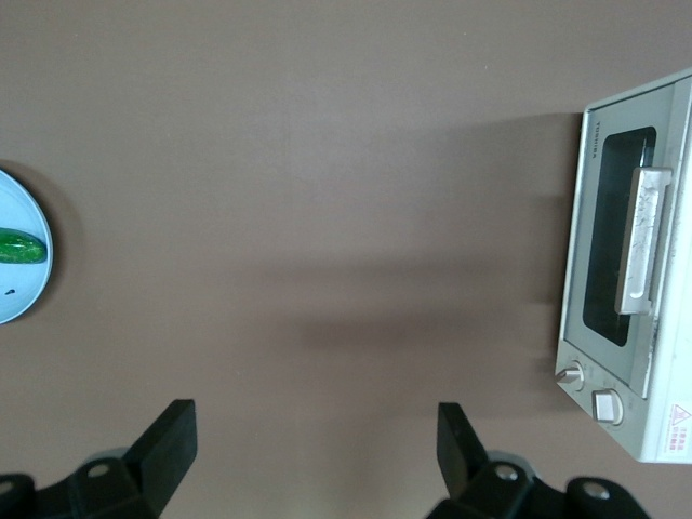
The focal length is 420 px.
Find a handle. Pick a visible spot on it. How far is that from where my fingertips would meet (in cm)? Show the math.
Where the fingertips would meet: at (324, 403), depth ~ 15.5 cm
Handle: at (650, 181), depth ~ 36.3 cm
Forward = object depth - fingertip depth = 36.3 - 15.5 = 20.8 cm
Right of the fingertips ~ 27.3 cm
Down from the fingertips ~ -12.3 cm
Straight-line distance = sqrt(forward**2 + right**2 + down**2) = sqrt(20.8**2 + 27.3**2 + (-12.3)**2) = 36.5 cm
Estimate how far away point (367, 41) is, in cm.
52.3
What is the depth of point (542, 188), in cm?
55.1
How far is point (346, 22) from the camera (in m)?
0.52
